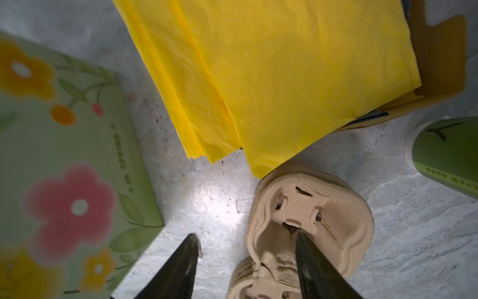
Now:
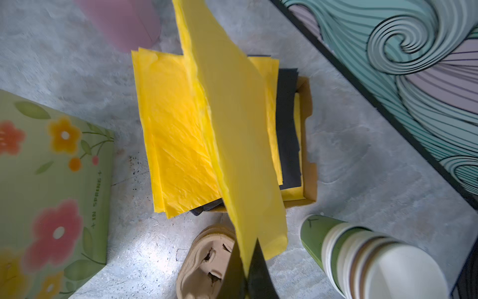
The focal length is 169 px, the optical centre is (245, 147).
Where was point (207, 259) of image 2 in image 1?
[278, 207]
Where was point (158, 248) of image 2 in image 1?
[214, 202]
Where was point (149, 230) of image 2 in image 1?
[197, 184]
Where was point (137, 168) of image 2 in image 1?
[158, 113]
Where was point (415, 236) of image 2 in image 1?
out of view
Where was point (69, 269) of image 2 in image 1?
[118, 242]
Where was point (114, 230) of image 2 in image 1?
[160, 190]
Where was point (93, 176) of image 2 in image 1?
[103, 130]
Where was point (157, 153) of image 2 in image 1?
[161, 58]
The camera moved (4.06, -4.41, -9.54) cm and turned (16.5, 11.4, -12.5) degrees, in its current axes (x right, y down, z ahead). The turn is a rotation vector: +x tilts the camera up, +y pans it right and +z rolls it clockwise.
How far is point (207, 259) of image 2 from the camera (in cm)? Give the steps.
Match in image 1: (278, 207)
Lens distortion: small, but non-square pixels can throw off triangulation
Depth ≈ 26.7 cm
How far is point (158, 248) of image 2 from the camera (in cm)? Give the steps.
Match in image 1: (214, 202)
Lens distortion: small, but non-square pixels can throw off triangulation
Depth ≈ 28.6 cm
